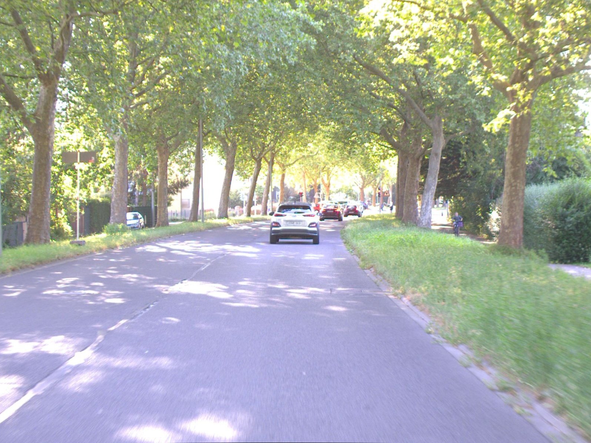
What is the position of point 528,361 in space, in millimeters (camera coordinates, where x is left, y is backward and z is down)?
(-1887, -10322, 1132)

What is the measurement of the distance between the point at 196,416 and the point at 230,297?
419 inches

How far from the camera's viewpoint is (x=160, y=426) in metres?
8.49

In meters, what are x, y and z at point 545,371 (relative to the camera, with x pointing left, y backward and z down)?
(-1.95, -9.92, 1.16)

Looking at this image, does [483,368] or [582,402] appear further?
[483,368]

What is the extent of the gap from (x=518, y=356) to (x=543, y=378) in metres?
0.49

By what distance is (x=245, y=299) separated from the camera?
63.4 feet

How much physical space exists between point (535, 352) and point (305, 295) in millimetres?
10409

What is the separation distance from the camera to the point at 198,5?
129 ft

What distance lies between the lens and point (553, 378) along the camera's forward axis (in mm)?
9892

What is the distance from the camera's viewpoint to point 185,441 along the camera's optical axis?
316 inches

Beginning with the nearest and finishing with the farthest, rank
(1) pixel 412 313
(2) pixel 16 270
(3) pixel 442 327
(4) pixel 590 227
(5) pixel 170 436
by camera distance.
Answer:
1. (5) pixel 170 436
2. (3) pixel 442 327
3. (1) pixel 412 313
4. (2) pixel 16 270
5. (4) pixel 590 227

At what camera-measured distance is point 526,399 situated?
971cm

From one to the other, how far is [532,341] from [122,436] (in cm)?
368

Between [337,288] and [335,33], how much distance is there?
131ft

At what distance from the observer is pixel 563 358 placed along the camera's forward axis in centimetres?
955

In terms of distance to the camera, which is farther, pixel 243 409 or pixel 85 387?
pixel 85 387

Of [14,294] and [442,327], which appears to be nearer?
[442,327]

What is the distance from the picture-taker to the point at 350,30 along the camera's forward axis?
5679cm

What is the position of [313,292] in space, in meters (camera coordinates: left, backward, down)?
(-0.29, -20.76, 1.16)

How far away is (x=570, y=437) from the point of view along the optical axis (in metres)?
7.95

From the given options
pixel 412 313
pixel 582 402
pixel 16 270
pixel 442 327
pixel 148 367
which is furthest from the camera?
pixel 16 270

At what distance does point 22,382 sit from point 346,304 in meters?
8.84
